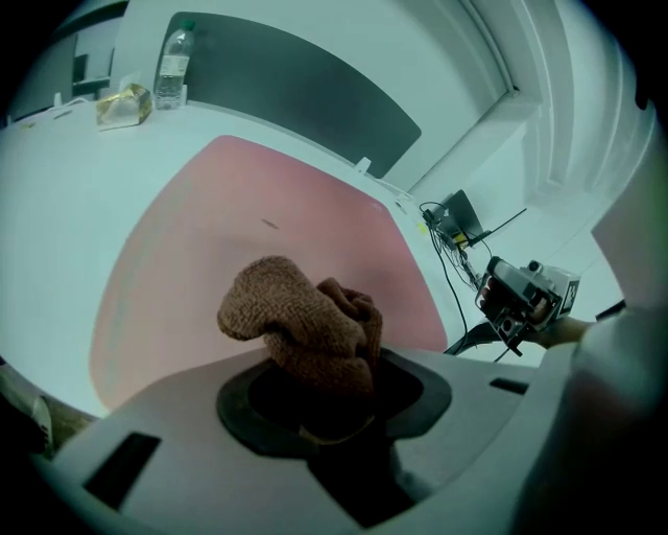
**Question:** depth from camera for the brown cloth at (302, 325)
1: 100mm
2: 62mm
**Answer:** 2

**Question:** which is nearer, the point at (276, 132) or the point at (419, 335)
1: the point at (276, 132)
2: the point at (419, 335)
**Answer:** 2

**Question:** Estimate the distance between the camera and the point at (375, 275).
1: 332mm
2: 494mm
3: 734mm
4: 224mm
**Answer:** 4

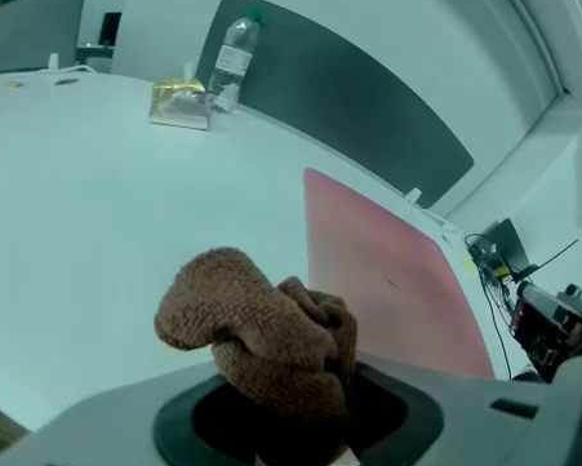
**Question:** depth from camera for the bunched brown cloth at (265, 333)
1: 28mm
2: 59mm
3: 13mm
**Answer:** 2

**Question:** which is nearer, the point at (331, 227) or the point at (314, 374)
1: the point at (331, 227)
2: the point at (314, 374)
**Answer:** 2

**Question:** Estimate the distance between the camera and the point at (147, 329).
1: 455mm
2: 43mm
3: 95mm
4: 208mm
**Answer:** 3

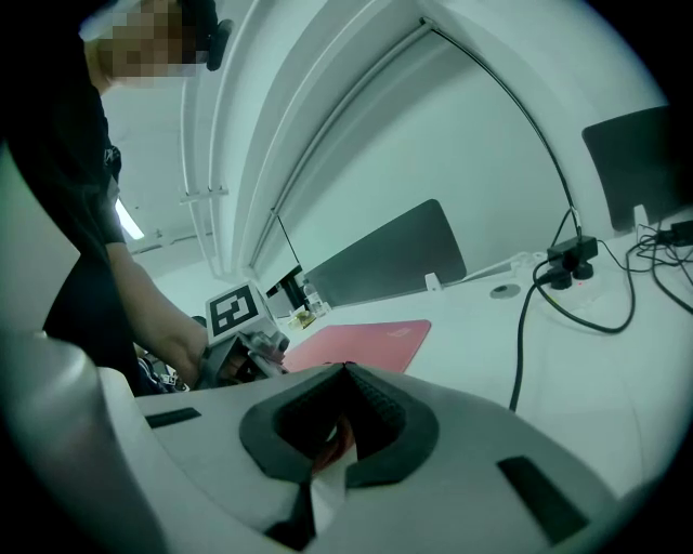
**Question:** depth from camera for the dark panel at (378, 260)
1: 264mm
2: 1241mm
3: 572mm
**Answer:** 3

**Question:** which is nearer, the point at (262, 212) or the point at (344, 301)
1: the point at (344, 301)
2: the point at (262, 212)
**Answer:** 1

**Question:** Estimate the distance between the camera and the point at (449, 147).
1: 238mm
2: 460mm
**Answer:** 2

